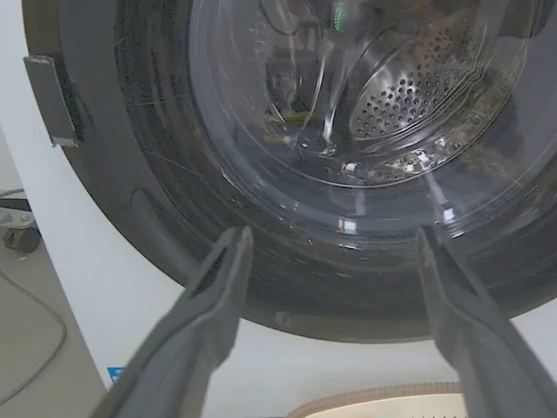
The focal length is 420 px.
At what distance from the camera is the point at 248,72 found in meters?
0.344

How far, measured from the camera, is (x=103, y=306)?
0.456 meters

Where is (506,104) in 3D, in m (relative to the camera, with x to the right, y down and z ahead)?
(0.203, -0.095, 0.350)

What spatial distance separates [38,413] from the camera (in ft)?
2.064

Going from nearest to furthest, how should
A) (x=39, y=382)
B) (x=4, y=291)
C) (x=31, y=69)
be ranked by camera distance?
1. (x=31, y=69)
2. (x=39, y=382)
3. (x=4, y=291)

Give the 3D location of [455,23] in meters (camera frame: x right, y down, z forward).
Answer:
(0.142, -0.151, 0.319)

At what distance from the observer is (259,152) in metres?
0.376

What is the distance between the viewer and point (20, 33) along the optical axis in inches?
12.24

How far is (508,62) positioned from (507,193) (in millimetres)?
114

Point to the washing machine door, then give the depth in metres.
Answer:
(390,123), 0.374 metres

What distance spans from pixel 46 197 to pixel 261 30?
231 mm

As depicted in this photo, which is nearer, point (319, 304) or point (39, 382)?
point (319, 304)

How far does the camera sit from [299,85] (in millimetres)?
355

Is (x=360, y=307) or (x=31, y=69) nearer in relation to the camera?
(x=31, y=69)

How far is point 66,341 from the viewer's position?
73.8 cm

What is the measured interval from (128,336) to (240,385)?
0.472 ft

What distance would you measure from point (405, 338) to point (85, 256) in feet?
1.026

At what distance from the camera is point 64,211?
1.283ft

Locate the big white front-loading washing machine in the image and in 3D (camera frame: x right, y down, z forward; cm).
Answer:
(331, 375), at (6.2, 20.2, 49.6)
